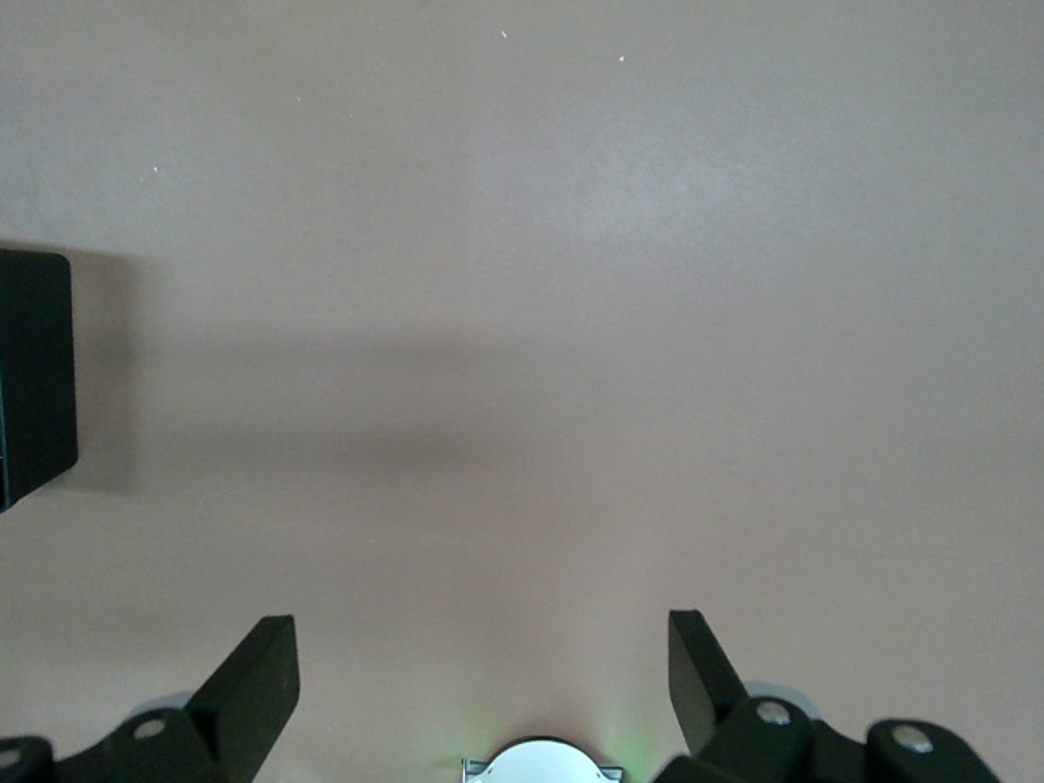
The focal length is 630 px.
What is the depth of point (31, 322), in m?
0.574
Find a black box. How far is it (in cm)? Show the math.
Position in the image: (38, 376)
Endpoints: (39, 253), (39, 486)
Apparent size = 486 − 253 = 233 px
Physical size ≈ 22.4 cm
Depth = focal length × physical size / apparent size = 630 × 22.4 / 233 = 60.6 cm
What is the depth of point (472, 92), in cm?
57.7
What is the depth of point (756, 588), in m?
0.680
